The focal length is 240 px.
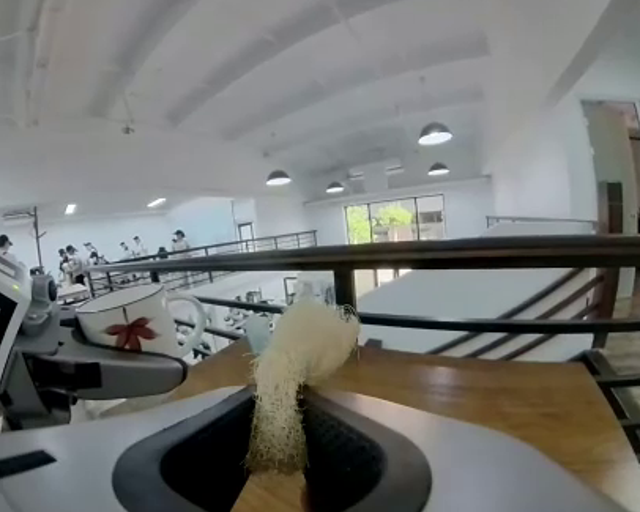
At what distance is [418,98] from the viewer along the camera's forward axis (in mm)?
3628

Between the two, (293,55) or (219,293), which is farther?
(219,293)

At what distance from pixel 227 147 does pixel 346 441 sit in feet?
16.294

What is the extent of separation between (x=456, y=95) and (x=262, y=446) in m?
4.999

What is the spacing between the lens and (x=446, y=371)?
1.645 feet

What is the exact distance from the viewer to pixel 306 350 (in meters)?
0.099

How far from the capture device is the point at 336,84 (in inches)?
129.62

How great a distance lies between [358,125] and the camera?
4361 millimetres

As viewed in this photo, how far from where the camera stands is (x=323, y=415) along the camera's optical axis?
0.076 meters

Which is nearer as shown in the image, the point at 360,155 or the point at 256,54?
the point at 256,54

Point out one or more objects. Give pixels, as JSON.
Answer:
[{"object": "cup", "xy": [133, 322]}]

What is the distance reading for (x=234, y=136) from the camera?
4055 millimetres

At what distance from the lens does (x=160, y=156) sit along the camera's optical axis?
10.647ft

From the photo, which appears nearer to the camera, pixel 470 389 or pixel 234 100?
pixel 470 389

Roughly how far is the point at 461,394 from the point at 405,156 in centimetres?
559.0

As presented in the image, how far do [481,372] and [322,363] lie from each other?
0.565 meters

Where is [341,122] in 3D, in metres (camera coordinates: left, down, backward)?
(-0.448, -2.507, -4.235)

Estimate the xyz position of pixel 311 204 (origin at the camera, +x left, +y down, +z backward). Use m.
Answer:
(0.210, -1.353, -6.176)
